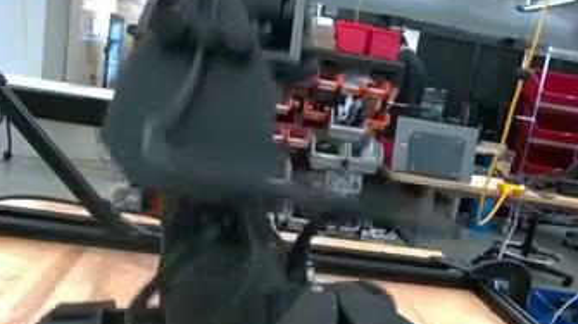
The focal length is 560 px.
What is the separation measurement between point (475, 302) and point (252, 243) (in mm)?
591

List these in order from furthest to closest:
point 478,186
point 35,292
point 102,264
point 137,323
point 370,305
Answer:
1. point 478,186
2. point 102,264
3. point 35,292
4. point 137,323
5. point 370,305

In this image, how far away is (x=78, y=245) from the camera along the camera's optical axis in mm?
718

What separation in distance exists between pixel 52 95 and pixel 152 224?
3.16m

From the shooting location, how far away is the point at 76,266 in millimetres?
653

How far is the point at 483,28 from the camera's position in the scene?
4.85m

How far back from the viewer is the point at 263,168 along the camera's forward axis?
212 mm

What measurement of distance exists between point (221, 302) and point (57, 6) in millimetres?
4898

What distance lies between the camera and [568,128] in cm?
407.9

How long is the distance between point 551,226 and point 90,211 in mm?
4435

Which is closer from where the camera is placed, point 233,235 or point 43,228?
point 233,235

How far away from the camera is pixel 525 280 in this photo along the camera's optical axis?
31.24 inches

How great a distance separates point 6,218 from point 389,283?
20.58 inches

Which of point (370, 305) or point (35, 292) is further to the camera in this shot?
point (35, 292)

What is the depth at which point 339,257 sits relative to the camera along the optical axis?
2.588 ft

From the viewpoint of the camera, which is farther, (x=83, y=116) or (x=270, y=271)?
(x=83, y=116)

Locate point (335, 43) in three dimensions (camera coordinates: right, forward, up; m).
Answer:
(0.181, 2.246, 0.457)

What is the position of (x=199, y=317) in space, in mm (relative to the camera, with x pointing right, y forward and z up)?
(-38, 230, -66)

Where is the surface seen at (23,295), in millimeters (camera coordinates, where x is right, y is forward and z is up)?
(-271, 555, -136)

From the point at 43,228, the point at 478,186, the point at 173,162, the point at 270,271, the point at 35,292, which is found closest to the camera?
the point at 173,162

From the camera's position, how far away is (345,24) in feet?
7.47

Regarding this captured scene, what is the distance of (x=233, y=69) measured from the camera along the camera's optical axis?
8.42 inches

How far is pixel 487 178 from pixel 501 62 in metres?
2.42
